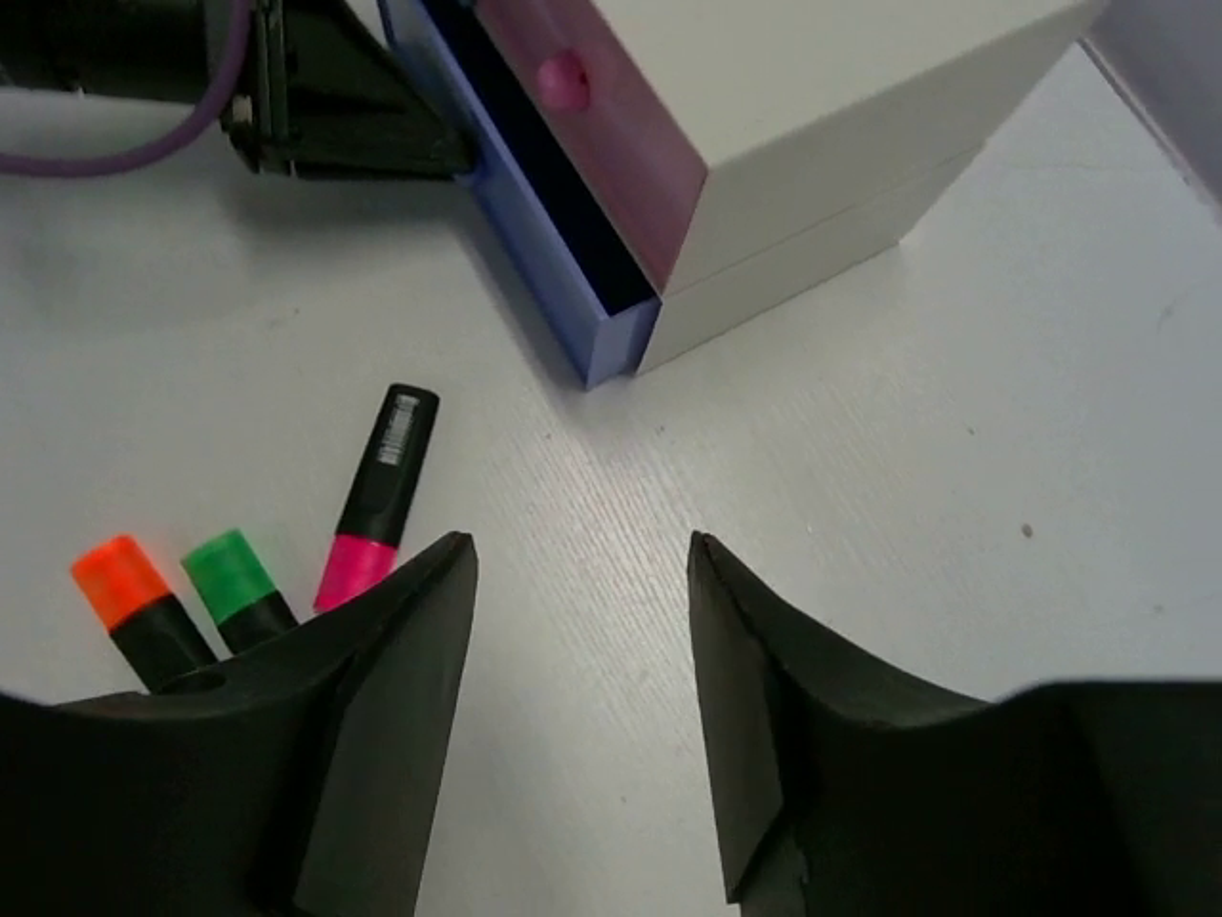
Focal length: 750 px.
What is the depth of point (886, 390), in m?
0.376
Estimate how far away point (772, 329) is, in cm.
37.8
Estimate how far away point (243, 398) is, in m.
0.339
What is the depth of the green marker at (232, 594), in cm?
28.5
